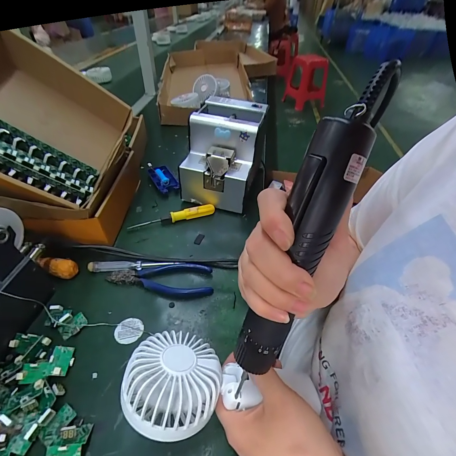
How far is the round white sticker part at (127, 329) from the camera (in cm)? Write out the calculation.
Edges: (114, 331), (143, 331)
Actual size parallel to the image plane ≈ 3.7 cm
Size in the image = 143 - 114 = 29 px
Focal length ≈ 260 px
Distance from the camera = focal length · actual size / size in the image = 260 · 3.7 / 29 = 33.2 cm
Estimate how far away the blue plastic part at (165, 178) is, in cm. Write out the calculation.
Edges: (150, 167), (168, 193)
Actual size parallel to the image plane ≈ 6.9 cm
Size in the image = √((168 - 150)² + (193 - 167)²) = 32 px
Distance from the camera = focal length · actual size / size in the image = 260 · 6.9 / 32 = 56.1 cm
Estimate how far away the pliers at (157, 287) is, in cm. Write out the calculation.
Edges: (110, 274), (211, 274)
Actual size parallel to the image plane ≈ 14.8 cm
Size in the image = 211 - 110 = 101 px
Distance from the camera = focal length · actual size / size in the image = 260 · 14.8 / 101 = 38.1 cm
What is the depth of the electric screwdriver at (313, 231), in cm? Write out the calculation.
Edges: (370, 79), (238, 395)
Actual size parallel to the image plane ≈ 24.8 cm
Size in the image = √((370 - 238)² + (395 - 79)²) = 342 px
Distance from the camera = focal length · actual size / size in the image = 260 · 24.8 / 342 = 18.9 cm
